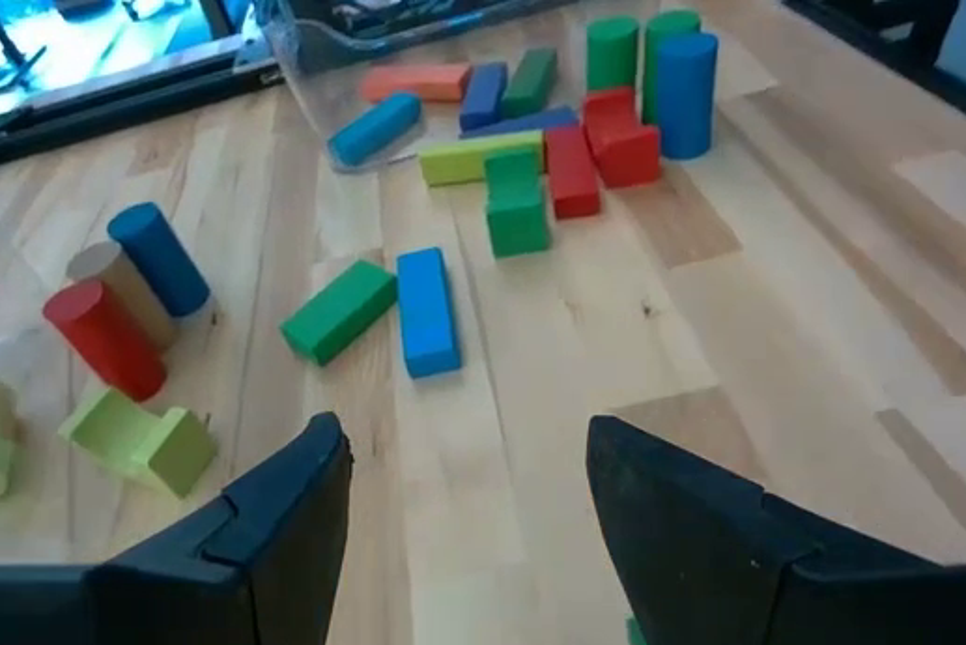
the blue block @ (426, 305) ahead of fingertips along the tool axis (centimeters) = 18.5
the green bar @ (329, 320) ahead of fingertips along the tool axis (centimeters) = 19.2
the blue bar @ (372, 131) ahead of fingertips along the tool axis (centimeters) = 35.4
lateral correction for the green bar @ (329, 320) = left
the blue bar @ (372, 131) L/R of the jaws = left
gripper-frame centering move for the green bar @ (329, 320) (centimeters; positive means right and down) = (-5.3, 3.8)
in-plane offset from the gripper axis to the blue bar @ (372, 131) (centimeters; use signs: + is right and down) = (-4.0, -5.0)
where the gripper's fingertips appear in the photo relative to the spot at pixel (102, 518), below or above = above
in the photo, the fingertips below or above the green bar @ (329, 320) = below
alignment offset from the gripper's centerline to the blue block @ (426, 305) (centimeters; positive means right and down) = (-0.4, 2.8)
